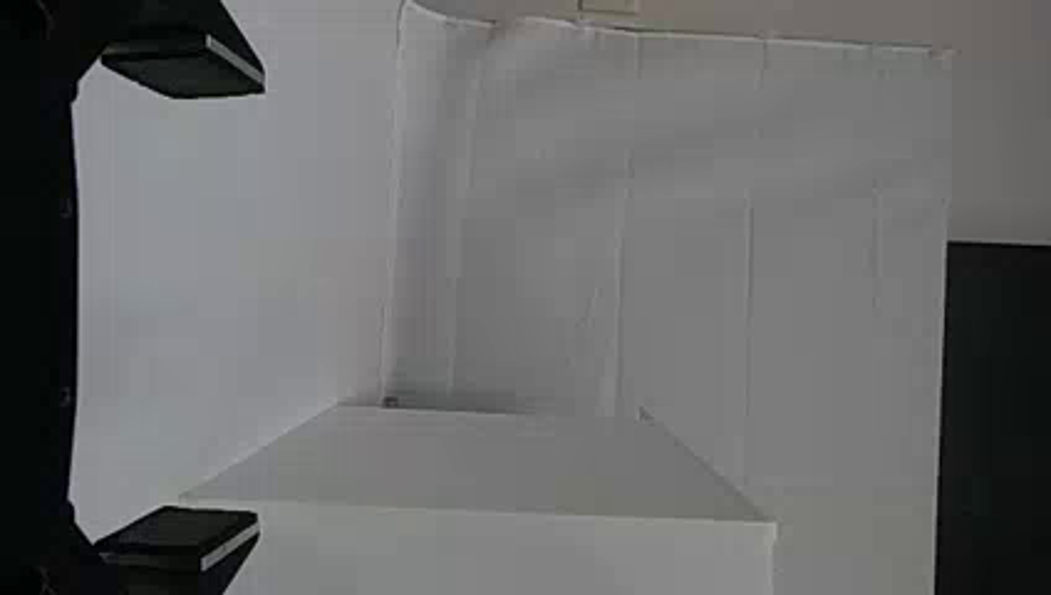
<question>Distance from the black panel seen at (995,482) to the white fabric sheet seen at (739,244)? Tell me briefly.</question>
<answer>Around 25.8 inches, point to point.</answer>
